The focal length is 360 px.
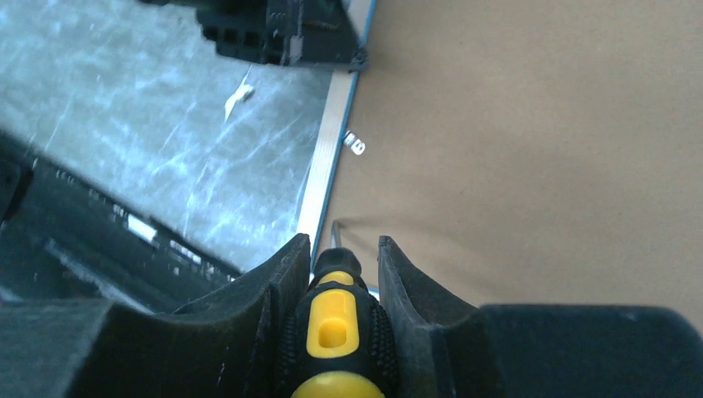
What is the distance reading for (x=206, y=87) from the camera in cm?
29.1

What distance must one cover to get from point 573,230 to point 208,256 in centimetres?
27.4

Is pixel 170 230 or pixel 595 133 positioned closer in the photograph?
pixel 595 133

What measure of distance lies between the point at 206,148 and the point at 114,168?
89mm

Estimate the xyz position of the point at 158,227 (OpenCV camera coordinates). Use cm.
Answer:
(-16.8, 2.5, 30.0)

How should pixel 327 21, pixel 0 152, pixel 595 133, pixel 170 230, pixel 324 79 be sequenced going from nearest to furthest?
1. pixel 327 21
2. pixel 595 133
3. pixel 324 79
4. pixel 170 230
5. pixel 0 152

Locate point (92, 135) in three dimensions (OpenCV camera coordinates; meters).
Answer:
(-0.231, -0.054, 0.309)

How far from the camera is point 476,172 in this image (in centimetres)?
24.9

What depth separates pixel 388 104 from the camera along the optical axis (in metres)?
0.258

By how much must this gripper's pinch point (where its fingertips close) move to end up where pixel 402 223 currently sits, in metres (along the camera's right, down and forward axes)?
(0.038, 0.000, 0.110)

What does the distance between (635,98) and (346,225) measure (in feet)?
0.689

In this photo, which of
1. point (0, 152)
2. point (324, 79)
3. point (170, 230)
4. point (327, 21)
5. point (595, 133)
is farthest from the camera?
point (0, 152)

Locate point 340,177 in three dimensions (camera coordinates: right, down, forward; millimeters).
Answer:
(-13, -15, 268)

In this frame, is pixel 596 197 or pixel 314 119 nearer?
pixel 596 197

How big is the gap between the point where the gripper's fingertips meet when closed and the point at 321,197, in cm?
12.6

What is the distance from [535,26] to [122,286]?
380 millimetres

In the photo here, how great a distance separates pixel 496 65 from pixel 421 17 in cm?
6.2

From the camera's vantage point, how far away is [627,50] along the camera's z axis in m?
0.231

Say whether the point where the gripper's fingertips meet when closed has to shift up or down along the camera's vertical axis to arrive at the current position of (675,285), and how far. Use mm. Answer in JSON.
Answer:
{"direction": "down", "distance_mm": 39}

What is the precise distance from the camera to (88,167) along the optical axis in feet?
1.019

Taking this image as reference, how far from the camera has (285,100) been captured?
28.0 centimetres

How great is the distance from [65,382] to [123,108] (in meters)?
0.339

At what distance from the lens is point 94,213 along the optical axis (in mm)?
309

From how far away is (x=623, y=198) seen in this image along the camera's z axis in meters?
0.234

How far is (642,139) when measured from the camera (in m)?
0.231

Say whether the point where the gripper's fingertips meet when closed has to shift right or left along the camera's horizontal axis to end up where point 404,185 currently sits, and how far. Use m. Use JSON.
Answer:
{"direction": "right", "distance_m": 0.039}
